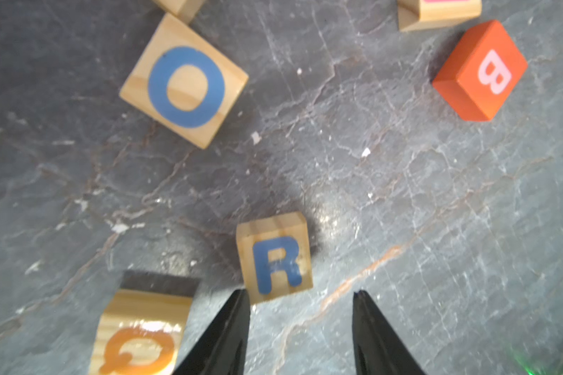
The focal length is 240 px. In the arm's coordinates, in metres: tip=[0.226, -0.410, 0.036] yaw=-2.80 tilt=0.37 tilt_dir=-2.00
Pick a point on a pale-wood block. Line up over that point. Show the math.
Pale-wood block: at (273, 241)
Where the gripper would land: (295, 295)
Error right in the picture ≈ -0.009 m
Error up in the picture ≈ 0.023 m
Picture right, in the arm's axes = (cos(yaw), sin(yaw)) = (cos(-2.80), sin(-2.80)) = (-0.942, -0.335)
Picture up, in the arm's axes = (-sin(yaw), cos(yaw)) = (0.335, -0.942)
Move = error right × picture right + error up × picture up = -0.009 × (-0.942, -0.335) + 0.023 × (0.335, -0.942) = (0.016, -0.019) m
Goal = tip + move = (0.226, -0.410) + (0.016, -0.019) = (0.242, -0.429) m
Length of the move = √(0.016² + (-0.019)²) = 0.025 m
Already lined up (within 0.02 m)? 0.025 ≥ 0.02, so no
